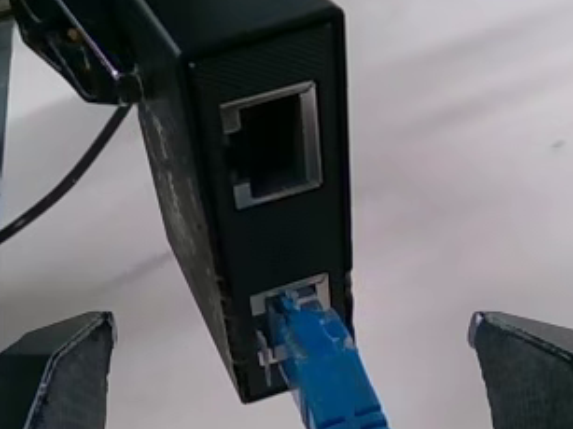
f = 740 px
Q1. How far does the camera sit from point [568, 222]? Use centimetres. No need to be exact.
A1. 26

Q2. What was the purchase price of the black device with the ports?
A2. The price of the device cannot be determined from the photo.

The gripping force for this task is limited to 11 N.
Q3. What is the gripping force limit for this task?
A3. The limit is 11 N.

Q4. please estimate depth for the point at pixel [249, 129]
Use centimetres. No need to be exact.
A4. 10

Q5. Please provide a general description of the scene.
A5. A black device with two metal-framed ports stands out against a pale surface, and a blue connector is at the lower port while the upper port is empty. A thin black cable curves along the left side. Dark gripper fingers are visible at the lower left and lower right edges.

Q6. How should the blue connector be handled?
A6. Grip its body gently; avoid bending it.

